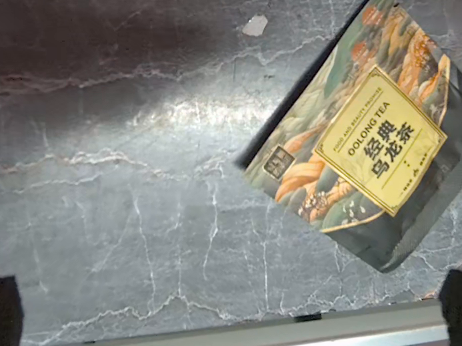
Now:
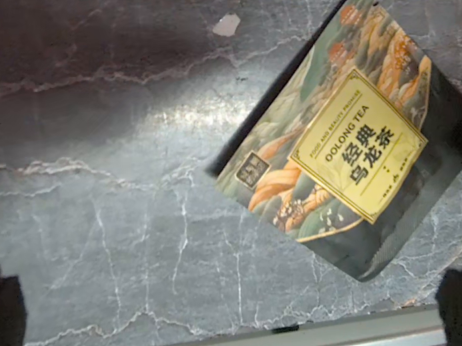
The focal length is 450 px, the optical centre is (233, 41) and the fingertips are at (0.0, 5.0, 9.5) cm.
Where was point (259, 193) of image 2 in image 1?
[285, 185]
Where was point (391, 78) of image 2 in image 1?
[411, 76]
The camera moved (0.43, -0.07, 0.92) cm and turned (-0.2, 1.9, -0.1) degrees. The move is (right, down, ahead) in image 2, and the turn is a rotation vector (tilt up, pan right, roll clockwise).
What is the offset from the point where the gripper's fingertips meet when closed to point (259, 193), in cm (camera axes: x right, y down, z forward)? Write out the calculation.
Same point in image 1: (285, 185)
Lens distortion: small
Without the rotation = (285, 185) rotated by (0.2, -1.9, 0.1) degrees = (270, 183)
Shift in x = 270 − 259 = 11 px
Pixels from centre = 270 − 233 = 37 px
Depth = (focal length × move right − pixels from centre × move ahead) / shift = (450 × 0.43 − 37 × 0.92) / 11 = (193.5 − 34.04) / 11 = 159.46 / 11 = 14.5 cm
Right of the camera ≈ 0.8 cm
Down from the camera ≈ 4.6 cm
From the fingertips = (right, down, depth) − fingertips = (0.8, 4.6, 14.5) − (0.0, 5.0, 9.5) = (0.8, -0.4, 5.0) cm
Between the fingers? no
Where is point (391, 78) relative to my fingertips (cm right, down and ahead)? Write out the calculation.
Same point in image 1: (411, 76)
Lens distortion: small
Without the rotation = (411, 76) rotated by (0.2, -1.9, 0.1) degrees = (394, 74)
Shift in y = 74 − 78 = -4 px, too small to triangulate
Depth by eye ≈ 16.2 cm
Right of the camera = (x − centre x) × depth / focal length = (391 − 233) × 16.2 / 450 = 5.7 cm
Down from the camera = (y − centre y) × depth / focal length = (78 − 41) × 16.2 / 450 = 1.3 cm
From the fingertips = (right, down, depth) − fingertips = (5.7, 1.3, 16.2) − (0.0, 5.0, 9.5) = (5.7, -3.7, 6.7) cm
Between the fingers? no
